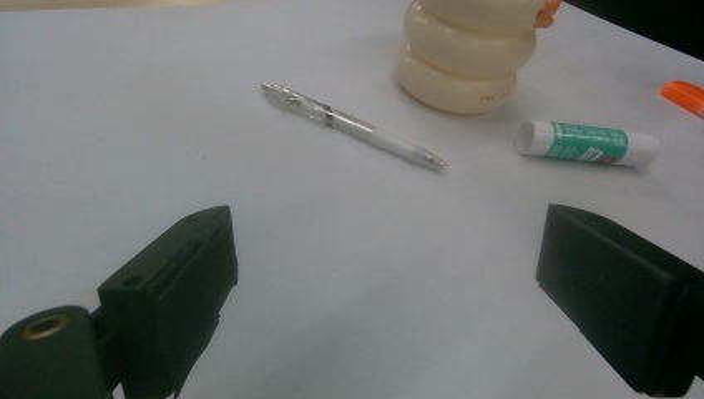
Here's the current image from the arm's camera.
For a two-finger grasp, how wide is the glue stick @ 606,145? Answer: 23 mm
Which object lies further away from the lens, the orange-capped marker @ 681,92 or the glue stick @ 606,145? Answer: The orange-capped marker
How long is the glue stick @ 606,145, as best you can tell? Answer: 99 mm
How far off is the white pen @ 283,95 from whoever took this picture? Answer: 267 mm
